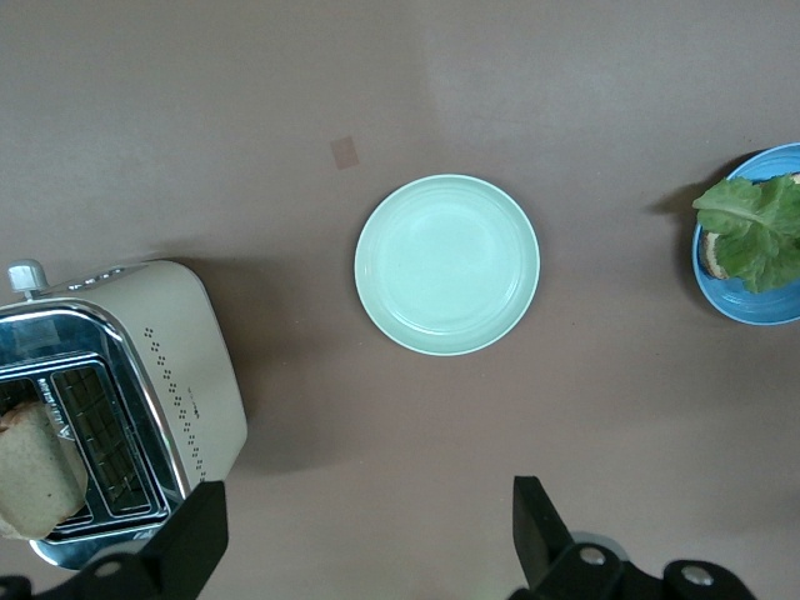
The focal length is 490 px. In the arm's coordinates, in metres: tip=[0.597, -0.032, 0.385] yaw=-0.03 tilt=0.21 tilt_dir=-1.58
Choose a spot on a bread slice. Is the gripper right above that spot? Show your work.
Bread slice: at (43, 471)
Spot straight below the gripper: (392, 258)
Error right in the image ≈ -0.287 m
Error up in the image ≈ -0.135 m
Image right, in the arm's axes = (cos(yaw), sin(yaw)) = (cos(-0.03), sin(-0.03)) = (1.000, -0.030)
Image up, in the arm's axes = (-sin(yaw), cos(yaw)) = (0.030, 1.000)
Move = error right × image right + error up × image up = -0.287 × (1.000, -0.030) + (-0.135) × (0.030, 1.000) = (-0.291, -0.126) m
Target = tip + move = (0.597, -0.032) + (-0.291, -0.126) = (0.306, -0.158) m
Distance to move = √((-0.291)² + (-0.126)²) = 0.317 m
Lined up (within 0.02 m)? 0.317 ≥ 0.02, so no
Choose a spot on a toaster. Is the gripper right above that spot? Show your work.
Toaster: at (118, 346)
Spot straight below the gripper: (392, 258)
Error right in the image ≈ -0.211 m
Error up in the image ≈ -0.030 m
Image right, in the arm's axes = (cos(yaw), sin(yaw)) = (cos(-0.03), sin(-0.03)) = (1.000, -0.030)
Image up, in the arm's axes = (-sin(yaw), cos(yaw)) = (0.030, 1.000)
Move = error right × image right + error up × image up = -0.211 × (1.000, -0.030) + (-0.030) × (0.030, 1.000) = (-0.212, -0.024) m
Target = tip + move = (0.597, -0.032) + (-0.212, -0.024) = (0.385, -0.056) m
Distance to move = √((-0.212)² + (-0.024)²) = 0.213 m
Lined up (within 0.02 m)? 0.213 ≥ 0.02, so no
